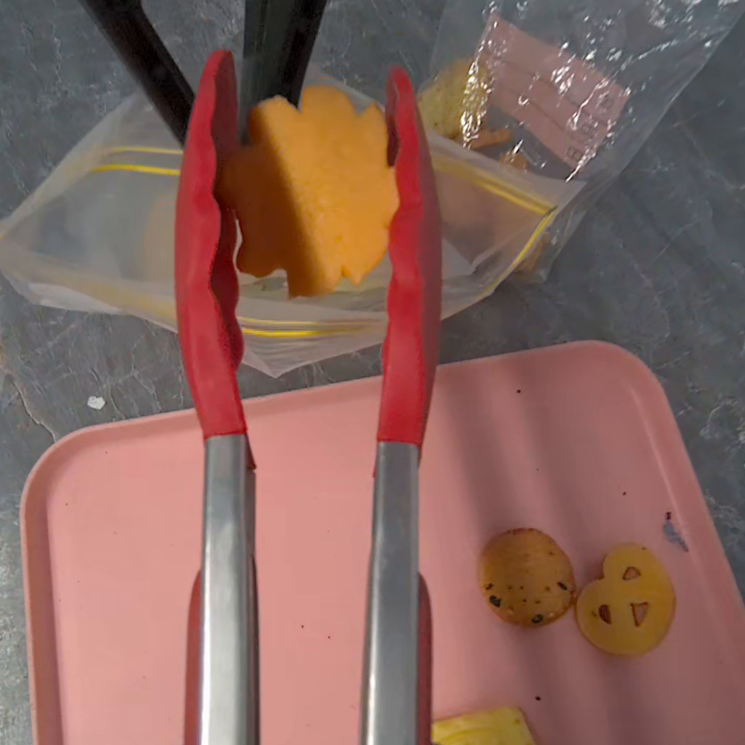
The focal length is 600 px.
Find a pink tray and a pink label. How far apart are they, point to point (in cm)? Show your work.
Pink tray: pixel (555, 442), depth ~ 29.6 cm
Pink label: pixel (555, 94), depth ~ 28.7 cm
Difference across the image ~ 15.6 cm
Depth difference = 29.6 - 28.7 = 0.9 cm
Total distance = sqrt(difference across the image**2 + depth difference**2) = sqrt(15.6**2 + 0.9**2) = 15.6 cm
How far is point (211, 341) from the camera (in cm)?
9.2
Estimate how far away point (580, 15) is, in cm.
27.5
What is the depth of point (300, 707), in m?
0.254
